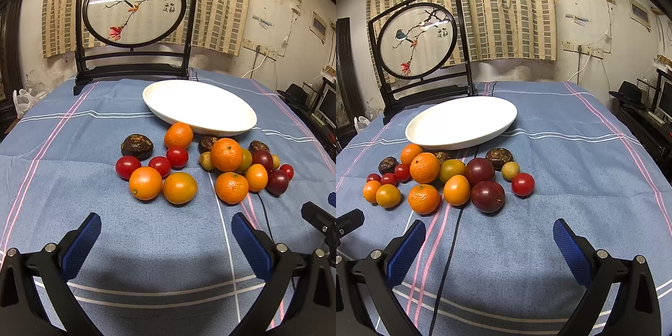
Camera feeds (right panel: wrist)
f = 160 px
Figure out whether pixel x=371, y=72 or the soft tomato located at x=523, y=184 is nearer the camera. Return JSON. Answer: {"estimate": "soft tomato located at x=523, y=184"}
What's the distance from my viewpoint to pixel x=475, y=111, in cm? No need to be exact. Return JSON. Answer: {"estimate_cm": 40}
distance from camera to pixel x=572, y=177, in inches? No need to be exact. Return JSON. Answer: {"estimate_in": 9}
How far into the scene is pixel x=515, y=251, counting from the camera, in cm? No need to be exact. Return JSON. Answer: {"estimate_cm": 15}
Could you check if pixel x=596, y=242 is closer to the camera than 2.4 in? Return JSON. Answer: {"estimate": false}
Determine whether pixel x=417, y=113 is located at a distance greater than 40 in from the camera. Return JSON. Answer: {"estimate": false}
